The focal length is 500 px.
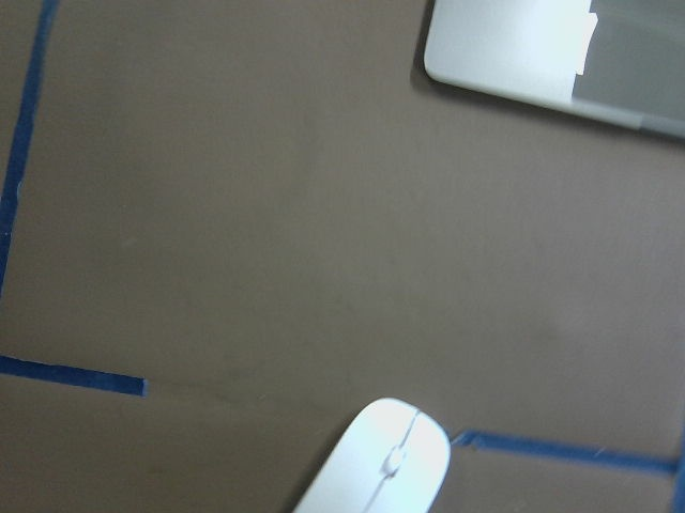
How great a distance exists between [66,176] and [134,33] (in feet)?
0.284

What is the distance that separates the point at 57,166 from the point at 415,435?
0.241 meters

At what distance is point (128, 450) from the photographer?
27.1 centimetres

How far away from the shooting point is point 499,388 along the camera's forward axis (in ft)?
0.917

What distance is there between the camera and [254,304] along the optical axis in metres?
0.275

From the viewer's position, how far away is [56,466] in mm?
270

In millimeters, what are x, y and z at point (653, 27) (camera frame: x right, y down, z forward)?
(176, -132, 280)

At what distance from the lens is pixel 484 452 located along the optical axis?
279 millimetres

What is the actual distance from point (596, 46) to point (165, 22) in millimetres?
240

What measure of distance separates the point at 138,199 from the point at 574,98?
248 millimetres

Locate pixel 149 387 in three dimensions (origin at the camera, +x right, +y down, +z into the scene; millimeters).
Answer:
(-105, 70, 271)

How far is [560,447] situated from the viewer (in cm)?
28.1

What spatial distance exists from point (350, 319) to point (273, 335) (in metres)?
0.043

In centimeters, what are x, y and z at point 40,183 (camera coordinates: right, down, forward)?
(-16.4, -4.1, 27.0)

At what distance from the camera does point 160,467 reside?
272mm

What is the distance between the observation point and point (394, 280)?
278 mm

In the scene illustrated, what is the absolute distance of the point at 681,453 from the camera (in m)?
0.283

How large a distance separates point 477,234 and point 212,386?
170 millimetres
